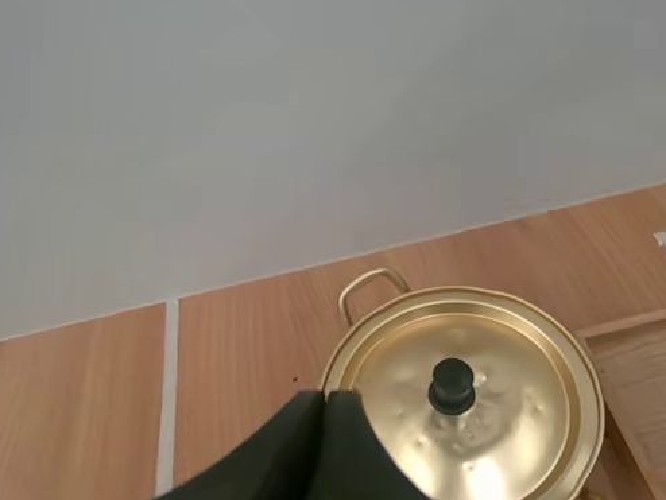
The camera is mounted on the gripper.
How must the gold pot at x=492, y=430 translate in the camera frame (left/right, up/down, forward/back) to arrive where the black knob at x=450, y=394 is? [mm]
25mm left; 23mm up; 7mm back
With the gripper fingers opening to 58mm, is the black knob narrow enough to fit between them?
Yes
